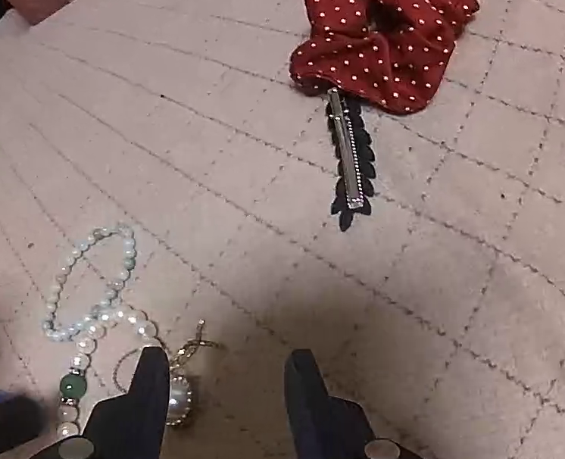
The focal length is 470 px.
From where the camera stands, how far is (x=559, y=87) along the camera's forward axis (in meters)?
0.167

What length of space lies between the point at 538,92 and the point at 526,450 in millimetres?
139

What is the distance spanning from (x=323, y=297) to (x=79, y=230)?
15.1 centimetres

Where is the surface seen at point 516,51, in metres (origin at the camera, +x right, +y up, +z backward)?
(0.109, 0.081, -0.183)

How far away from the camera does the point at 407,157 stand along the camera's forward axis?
18.3cm

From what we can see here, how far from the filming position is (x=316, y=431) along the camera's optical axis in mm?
85

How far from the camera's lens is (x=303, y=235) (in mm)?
188

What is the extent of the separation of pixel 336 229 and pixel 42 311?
0.165 meters

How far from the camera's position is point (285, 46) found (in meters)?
0.248

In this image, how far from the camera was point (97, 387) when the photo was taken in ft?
0.626

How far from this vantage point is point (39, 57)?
1.349 feet

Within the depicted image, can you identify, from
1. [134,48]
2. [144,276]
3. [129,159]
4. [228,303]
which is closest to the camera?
[228,303]

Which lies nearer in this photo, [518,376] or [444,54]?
[518,376]

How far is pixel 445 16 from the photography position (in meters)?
0.182

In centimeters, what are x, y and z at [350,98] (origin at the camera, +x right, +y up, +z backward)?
(3.1, 5.8, -20.1)

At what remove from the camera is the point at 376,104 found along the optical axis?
0.198 meters

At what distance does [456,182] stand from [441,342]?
2.44 inches

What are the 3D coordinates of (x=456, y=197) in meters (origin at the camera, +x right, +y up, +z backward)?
(0.066, 0.012, -0.167)

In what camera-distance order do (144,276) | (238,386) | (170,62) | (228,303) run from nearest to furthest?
(238,386) → (228,303) → (144,276) → (170,62)

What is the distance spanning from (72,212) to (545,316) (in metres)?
0.249

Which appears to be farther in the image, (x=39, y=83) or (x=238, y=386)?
(x=39, y=83)

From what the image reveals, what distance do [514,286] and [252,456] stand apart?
10.7cm

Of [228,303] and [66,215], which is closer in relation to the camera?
[228,303]
